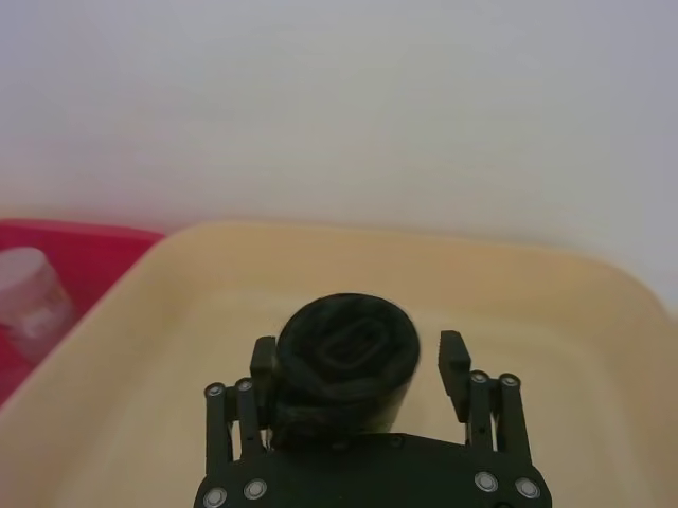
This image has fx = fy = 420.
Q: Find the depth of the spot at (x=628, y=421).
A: 272 mm.
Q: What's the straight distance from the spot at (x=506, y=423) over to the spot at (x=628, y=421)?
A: 202 mm.
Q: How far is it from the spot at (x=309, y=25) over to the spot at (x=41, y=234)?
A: 331 mm.
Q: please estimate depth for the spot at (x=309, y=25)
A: 273 mm.
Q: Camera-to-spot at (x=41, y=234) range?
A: 405 mm.
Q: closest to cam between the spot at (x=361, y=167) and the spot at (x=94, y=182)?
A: The spot at (x=361, y=167).
